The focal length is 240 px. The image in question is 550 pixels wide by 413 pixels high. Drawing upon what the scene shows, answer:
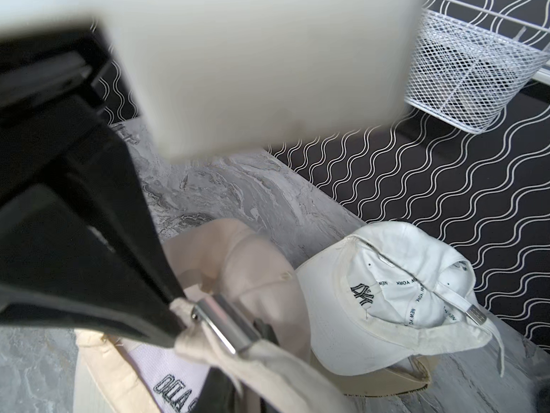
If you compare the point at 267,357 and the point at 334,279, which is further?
the point at 334,279

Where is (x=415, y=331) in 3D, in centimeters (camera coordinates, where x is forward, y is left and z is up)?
(36.9, -19.8, -16.6)

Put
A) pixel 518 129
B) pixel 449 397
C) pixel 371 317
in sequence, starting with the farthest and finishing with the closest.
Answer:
pixel 518 129 > pixel 449 397 > pixel 371 317

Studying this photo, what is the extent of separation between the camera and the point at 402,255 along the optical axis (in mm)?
377

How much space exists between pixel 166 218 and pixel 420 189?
58.0 cm

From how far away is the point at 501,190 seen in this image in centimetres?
51.8

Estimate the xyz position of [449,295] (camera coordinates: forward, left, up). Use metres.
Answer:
(0.378, -0.250, -0.120)

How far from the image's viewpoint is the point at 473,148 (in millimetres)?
520

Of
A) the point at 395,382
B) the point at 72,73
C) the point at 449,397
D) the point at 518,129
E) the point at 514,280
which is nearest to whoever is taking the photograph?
the point at 72,73

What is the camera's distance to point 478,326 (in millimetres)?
360

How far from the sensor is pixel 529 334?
590mm

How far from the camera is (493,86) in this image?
37.1cm

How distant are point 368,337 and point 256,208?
0.331m

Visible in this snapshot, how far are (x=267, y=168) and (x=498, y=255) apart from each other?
55.3cm

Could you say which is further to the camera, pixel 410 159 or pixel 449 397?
pixel 410 159

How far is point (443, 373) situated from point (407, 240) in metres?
0.262

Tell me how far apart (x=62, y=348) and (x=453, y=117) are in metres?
0.650

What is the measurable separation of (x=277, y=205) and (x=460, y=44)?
0.416 metres

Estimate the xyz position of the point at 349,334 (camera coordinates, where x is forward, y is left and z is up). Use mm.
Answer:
(394, -114, -187)

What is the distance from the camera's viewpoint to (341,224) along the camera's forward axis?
63.5 centimetres

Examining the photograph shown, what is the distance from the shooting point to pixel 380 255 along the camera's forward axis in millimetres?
397

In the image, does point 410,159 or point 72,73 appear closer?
point 72,73

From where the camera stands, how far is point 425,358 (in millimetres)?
366
